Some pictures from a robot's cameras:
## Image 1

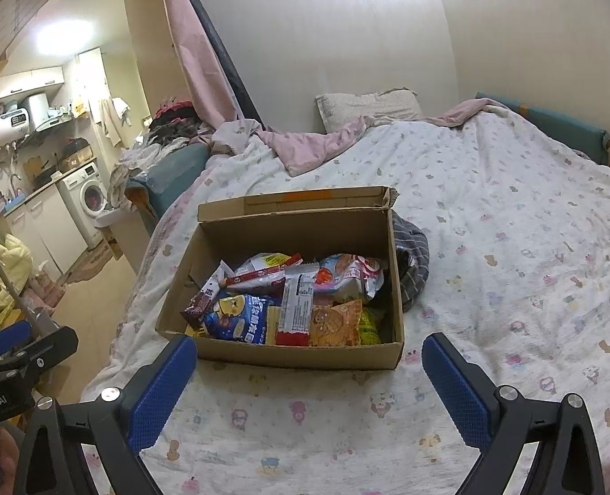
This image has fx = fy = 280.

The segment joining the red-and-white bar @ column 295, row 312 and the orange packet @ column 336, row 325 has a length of 4 cm.
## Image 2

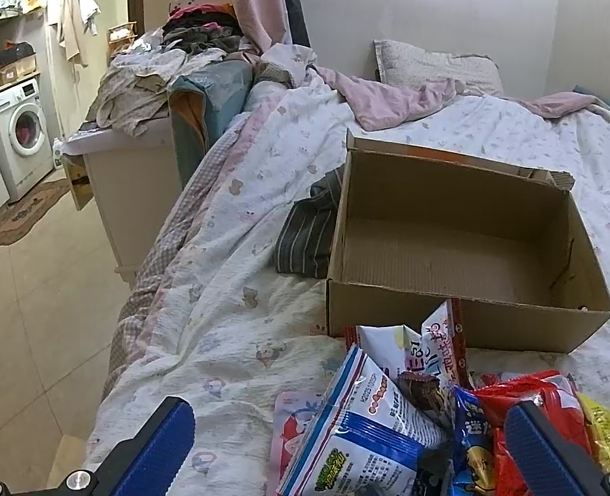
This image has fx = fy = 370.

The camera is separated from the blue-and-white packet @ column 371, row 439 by 19 cm.
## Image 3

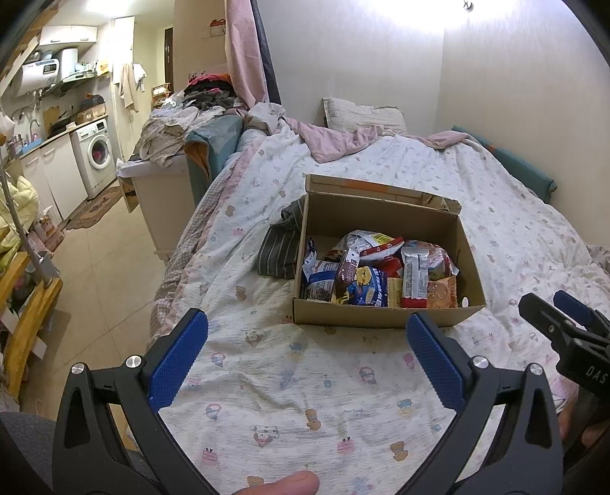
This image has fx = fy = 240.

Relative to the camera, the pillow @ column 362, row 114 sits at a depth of 145 cm.
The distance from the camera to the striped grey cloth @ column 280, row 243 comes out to 42 cm.
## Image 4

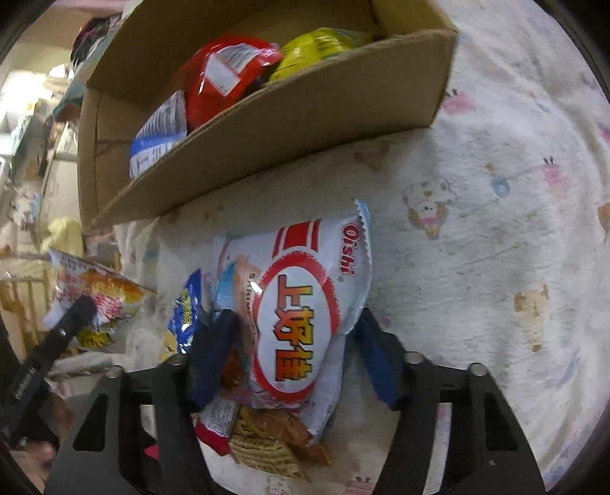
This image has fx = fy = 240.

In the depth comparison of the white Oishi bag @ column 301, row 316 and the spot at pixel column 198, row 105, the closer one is the white Oishi bag @ column 301, row 316.
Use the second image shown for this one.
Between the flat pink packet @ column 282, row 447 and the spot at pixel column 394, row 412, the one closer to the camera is the spot at pixel column 394, row 412.
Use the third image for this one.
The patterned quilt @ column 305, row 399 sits 24 cm from the camera.
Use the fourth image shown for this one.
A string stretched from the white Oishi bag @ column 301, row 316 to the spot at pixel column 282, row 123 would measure 8 cm.
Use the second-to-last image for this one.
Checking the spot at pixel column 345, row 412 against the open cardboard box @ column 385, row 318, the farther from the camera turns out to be the open cardboard box @ column 385, row 318.
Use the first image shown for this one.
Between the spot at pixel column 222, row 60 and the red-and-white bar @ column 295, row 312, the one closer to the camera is the red-and-white bar @ column 295, row 312.
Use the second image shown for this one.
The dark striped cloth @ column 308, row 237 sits 44 cm from the camera.
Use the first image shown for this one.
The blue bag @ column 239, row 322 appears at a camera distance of 31 cm.
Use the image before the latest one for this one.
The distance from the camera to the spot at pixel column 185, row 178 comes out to 71 cm.
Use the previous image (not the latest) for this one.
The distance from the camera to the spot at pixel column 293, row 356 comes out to 28 cm.
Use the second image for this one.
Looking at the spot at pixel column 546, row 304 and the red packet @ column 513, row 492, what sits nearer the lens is the red packet @ column 513, row 492.
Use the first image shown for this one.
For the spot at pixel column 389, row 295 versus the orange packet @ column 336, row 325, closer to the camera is the orange packet @ column 336, row 325.
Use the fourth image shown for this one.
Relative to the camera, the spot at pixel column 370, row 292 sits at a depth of 12 cm.
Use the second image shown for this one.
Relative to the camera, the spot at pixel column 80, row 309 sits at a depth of 112 cm.
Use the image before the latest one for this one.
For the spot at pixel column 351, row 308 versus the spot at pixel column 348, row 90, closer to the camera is the spot at pixel column 351, row 308.
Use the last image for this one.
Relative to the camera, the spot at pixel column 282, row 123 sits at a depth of 8 cm.
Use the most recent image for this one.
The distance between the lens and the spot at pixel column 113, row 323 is 14 cm.
